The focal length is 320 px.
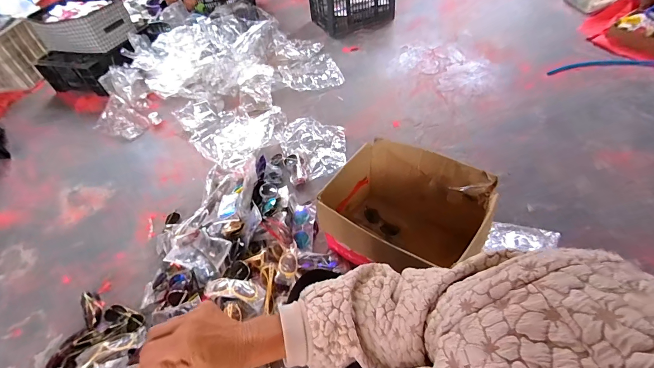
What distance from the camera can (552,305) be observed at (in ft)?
0.536

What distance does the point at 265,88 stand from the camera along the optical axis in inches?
63.24

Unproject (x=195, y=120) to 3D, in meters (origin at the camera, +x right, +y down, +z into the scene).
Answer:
(-0.621, -0.299, 1.502)

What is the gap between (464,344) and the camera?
179mm

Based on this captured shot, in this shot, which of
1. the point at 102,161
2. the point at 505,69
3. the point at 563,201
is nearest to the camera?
the point at 563,201

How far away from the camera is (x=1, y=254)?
1.167 meters

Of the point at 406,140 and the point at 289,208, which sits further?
the point at 406,140

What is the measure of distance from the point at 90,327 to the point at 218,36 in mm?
1427

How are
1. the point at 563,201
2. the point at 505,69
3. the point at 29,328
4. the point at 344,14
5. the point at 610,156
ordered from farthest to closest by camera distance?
the point at 344,14 → the point at 505,69 → the point at 610,156 → the point at 563,201 → the point at 29,328

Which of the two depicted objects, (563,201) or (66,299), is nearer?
(66,299)

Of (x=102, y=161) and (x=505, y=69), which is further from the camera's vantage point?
(x=505, y=69)

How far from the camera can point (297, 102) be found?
1.584 metres

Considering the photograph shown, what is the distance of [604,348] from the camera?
0.141m

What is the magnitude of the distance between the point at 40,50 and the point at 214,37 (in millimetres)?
1349

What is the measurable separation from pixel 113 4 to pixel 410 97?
1.778 m

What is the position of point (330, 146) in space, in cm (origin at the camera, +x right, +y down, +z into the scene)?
(1.5, -15.6, 133.4)

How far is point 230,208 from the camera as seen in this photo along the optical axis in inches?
41.33

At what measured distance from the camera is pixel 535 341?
158 mm

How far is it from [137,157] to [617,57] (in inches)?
100.04

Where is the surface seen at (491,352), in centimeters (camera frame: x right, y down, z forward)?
(8.6, 8.8, 16.6)

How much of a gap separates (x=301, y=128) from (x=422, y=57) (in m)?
0.860

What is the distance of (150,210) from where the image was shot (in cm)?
122.3

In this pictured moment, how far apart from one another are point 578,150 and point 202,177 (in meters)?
1.541
